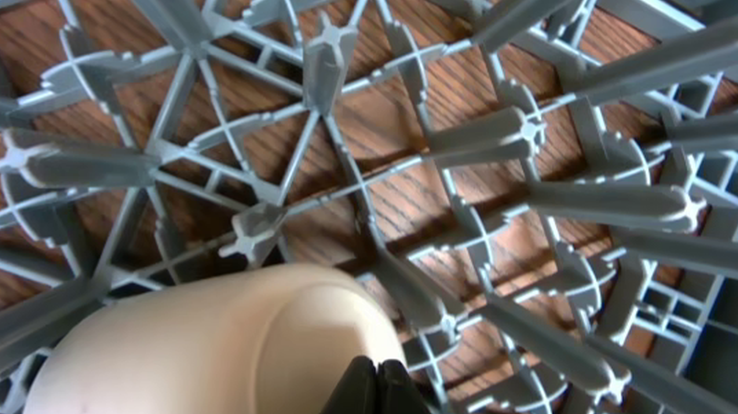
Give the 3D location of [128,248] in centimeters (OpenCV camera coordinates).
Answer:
(-9.4, 1.6, 17.6)

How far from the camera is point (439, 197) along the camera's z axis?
0.657ft

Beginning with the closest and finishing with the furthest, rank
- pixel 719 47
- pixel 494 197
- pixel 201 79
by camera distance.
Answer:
pixel 719 47 < pixel 201 79 < pixel 494 197

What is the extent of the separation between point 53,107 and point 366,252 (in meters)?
0.13

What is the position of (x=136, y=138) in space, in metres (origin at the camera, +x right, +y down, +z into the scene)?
(-0.093, -0.027, 0.180)

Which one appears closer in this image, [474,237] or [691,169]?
[474,237]

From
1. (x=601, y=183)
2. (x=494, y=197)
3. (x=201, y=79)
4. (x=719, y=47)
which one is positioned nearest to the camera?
(x=719, y=47)

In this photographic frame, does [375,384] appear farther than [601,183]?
No

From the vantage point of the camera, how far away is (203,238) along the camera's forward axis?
184 millimetres

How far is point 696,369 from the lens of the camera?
0.22 metres

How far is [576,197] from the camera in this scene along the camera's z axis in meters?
0.17

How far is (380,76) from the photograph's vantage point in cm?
18.9

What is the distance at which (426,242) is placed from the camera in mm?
196

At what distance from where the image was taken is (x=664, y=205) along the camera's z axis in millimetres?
125

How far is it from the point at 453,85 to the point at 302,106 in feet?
0.22

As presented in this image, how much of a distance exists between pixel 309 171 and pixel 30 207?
101mm

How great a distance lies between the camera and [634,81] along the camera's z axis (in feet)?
0.54

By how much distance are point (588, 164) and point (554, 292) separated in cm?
6.4

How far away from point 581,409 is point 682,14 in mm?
187

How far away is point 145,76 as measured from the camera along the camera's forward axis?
179 mm

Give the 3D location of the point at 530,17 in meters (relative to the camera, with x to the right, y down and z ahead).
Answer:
(0.055, -0.064, 0.151)

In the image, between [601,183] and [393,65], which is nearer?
[601,183]

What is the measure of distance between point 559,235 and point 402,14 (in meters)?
0.12
